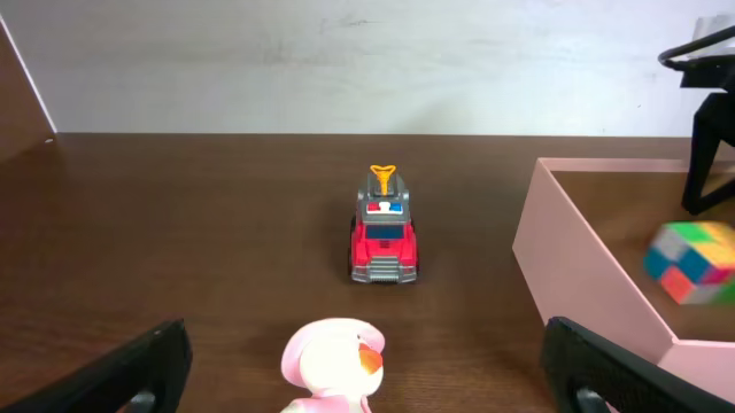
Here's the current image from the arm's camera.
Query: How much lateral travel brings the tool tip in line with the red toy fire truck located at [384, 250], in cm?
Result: 1.3 cm to the right
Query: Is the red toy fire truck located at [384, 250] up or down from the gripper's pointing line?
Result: down
